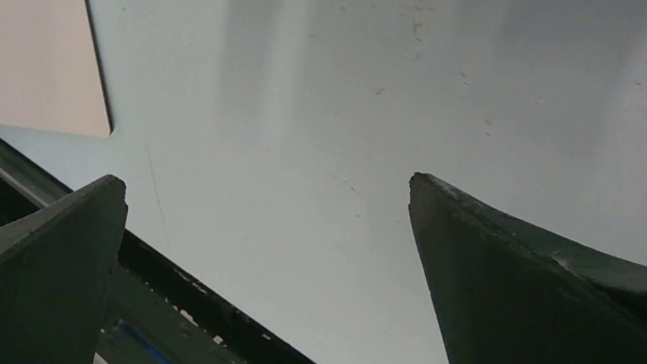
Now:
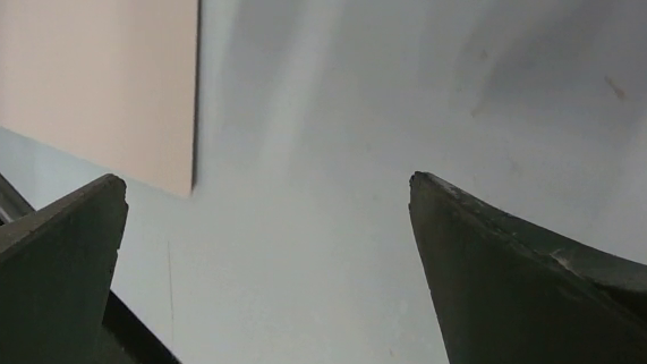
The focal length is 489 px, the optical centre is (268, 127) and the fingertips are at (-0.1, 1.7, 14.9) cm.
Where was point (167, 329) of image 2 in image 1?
[158, 227]
